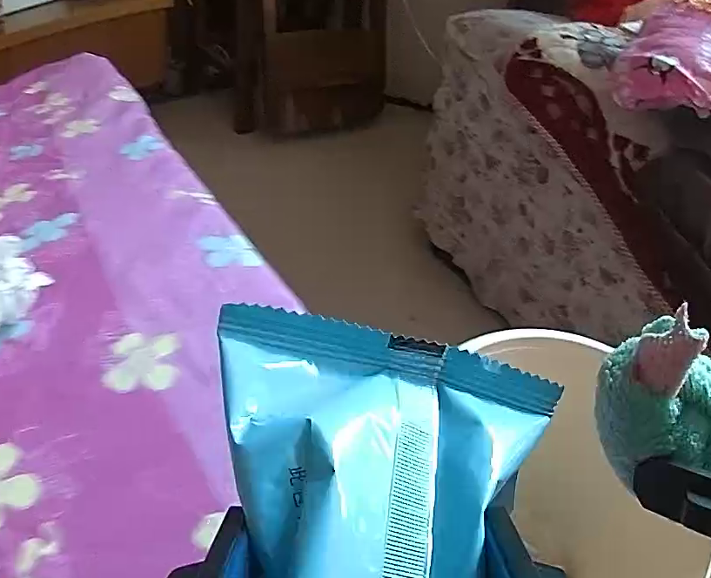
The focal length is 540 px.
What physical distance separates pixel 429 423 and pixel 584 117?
0.614 metres

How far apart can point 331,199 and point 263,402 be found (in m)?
1.084

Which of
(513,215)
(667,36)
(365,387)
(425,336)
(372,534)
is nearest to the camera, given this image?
(372,534)

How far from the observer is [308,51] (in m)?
1.240

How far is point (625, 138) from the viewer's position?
1.897 feet

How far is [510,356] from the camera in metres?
0.396

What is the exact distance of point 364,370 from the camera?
117mm

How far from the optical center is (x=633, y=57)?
505 mm

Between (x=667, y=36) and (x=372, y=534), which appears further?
(x=667, y=36)

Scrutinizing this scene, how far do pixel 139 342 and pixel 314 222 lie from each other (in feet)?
2.842

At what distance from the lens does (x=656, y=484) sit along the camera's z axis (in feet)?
0.433

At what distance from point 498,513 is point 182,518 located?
5.18 inches

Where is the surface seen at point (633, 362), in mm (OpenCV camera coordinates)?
(79, 18, 136)

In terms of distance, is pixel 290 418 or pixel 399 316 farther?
pixel 399 316

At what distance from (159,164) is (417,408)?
1.085 feet

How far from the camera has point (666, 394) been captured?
0.429 ft

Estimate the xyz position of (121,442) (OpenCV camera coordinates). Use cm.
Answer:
(-9.9, 6.1, 20.3)

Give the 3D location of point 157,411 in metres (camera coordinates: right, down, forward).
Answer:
(-0.087, 0.051, 0.217)

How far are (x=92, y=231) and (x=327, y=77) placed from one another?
1.130 metres

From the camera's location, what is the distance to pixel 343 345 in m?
0.118

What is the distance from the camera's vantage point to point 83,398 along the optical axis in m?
0.217

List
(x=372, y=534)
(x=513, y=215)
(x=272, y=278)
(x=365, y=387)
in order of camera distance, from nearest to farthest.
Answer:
(x=372, y=534) → (x=365, y=387) → (x=272, y=278) → (x=513, y=215)

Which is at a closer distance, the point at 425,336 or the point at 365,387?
the point at 365,387
